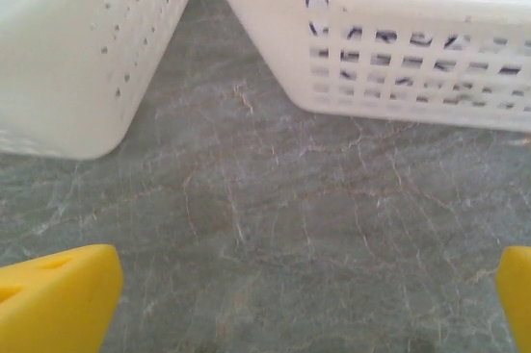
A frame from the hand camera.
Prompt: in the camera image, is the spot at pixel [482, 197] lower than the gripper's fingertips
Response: no

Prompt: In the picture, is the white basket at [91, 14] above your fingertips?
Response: yes

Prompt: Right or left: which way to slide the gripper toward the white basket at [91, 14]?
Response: left

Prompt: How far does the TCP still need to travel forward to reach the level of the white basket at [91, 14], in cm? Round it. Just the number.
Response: 5

